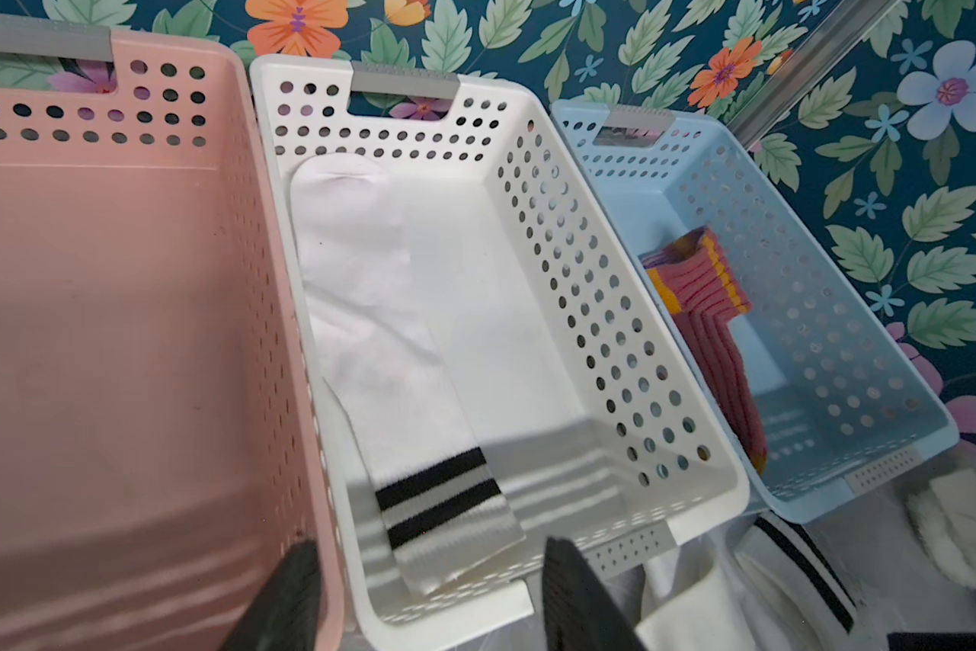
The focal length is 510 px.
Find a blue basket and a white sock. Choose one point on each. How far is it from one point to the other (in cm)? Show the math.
Blue basket: pixel (853, 414), depth ≈ 40.0 cm
White sock: pixel (442, 503), depth ≈ 27.7 cm
Gap across the image ≈ 32.4 cm
Depth gap = 40.0 - 27.7 = 12.3 cm
Total distance = sqrt(gap across the image^2 + depth gap^2) = sqrt(32.4^2 + 12.3^2) = 34.7 cm
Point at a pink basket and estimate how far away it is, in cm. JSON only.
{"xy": [30, 487], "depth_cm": 21.9}
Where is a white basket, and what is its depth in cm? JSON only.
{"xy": [579, 389], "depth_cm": 35.4}
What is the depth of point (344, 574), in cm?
17.7
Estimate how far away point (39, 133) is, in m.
0.289
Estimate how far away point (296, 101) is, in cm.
32.8
